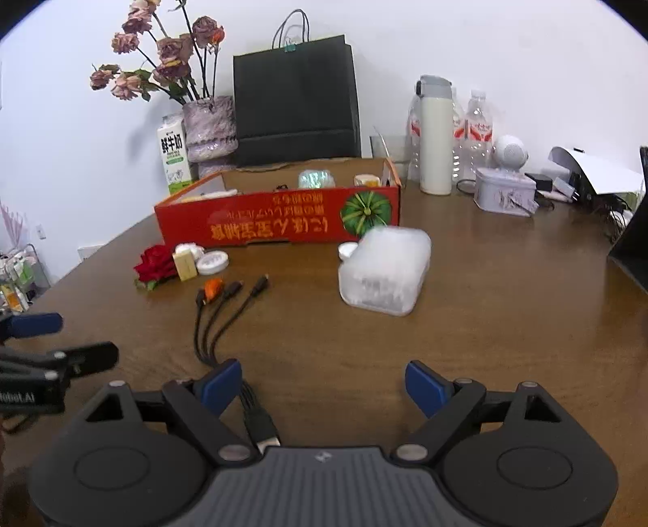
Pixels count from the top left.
Prompt: How far is the counter at (486, 324) from where the picture was taken? Give it in cm. Round it.
Response: 22

Prompt: Let me know the depth of the lidded container at (384, 271). Give it in cm. Round it.
Response: 23

Prompt: Is the surface at (549, 197) or the red box at (280, 221) the nearer one?
Response: red box at (280, 221)

Prompt: What's the z-distance of the surface at (275, 156) from the camera? Give it in cm. Round it.
Response: 58

Prompt: delta depth the surface at (152, 194) vs the surface at (227, 331)? Give it in cm. Round it.
Response: 57

Prompt: Tell me which of the surface at (92, 209) and the surface at (467, 478) is more distant from the lens.
Response: surface at (92, 209)

